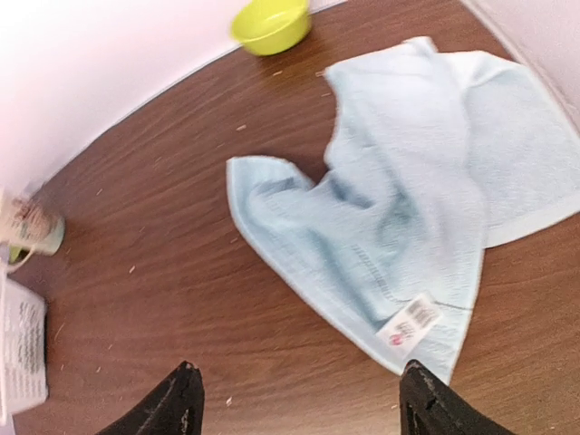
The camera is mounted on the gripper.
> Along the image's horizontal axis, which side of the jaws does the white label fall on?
right
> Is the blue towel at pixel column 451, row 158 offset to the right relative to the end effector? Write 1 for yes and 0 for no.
1
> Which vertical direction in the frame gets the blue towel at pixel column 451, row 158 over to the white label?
down
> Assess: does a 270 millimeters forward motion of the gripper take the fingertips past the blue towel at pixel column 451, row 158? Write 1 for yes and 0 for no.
1
